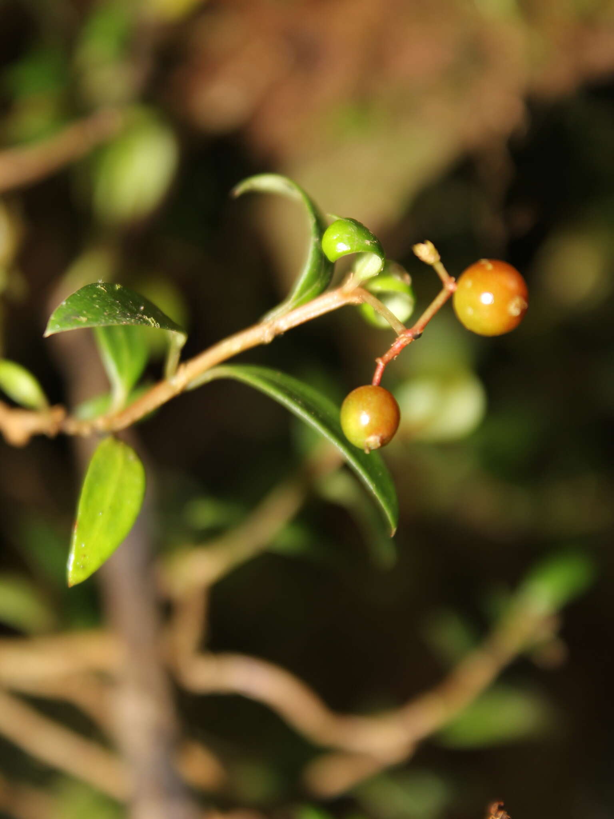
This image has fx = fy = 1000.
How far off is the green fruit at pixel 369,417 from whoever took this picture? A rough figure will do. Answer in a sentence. Its depth is about 9 cm.
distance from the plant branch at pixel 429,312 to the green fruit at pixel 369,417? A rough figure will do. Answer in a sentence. My estimate is 1 cm.
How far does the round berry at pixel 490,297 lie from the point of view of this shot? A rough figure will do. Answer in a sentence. It's about 9 cm away.
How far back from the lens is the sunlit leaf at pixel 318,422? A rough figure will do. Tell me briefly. Close to 9 cm.
